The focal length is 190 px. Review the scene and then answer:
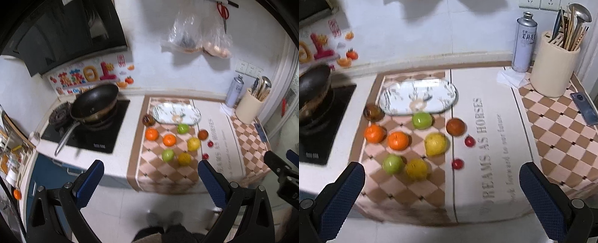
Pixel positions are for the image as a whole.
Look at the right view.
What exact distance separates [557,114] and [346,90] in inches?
34.10

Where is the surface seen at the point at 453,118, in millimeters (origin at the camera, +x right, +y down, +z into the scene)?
(16, -10, 547)

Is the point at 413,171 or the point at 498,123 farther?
the point at 498,123

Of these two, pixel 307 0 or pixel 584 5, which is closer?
pixel 307 0

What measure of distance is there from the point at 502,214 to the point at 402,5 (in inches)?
31.25

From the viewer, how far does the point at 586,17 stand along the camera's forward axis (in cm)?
40.1

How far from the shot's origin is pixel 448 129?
1.779ft

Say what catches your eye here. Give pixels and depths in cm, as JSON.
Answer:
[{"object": "checkered mat", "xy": [407, 192], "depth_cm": 46.5}, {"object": "black wok", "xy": [305, 92], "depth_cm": 65.4}, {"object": "spray can", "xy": [525, 42], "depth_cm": 60.0}, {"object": "phone", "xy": [585, 109], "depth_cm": 55.8}, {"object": "utensil holder", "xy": [555, 70], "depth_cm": 52.6}, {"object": "oval patterned plate", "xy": [443, 98], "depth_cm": 64.9}]

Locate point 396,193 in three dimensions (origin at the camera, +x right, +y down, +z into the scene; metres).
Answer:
(-0.138, 0.195, 0.464)

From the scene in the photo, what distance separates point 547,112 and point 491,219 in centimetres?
41.3

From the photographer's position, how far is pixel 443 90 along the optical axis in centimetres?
66.8

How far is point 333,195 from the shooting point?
73 millimetres

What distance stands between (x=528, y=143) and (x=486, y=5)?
49.6 centimetres

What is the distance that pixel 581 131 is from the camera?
51.6cm

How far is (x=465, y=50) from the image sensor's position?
28.98 inches

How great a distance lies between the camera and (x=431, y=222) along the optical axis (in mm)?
598

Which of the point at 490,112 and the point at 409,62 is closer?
the point at 490,112

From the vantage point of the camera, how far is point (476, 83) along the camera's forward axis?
69.1 centimetres
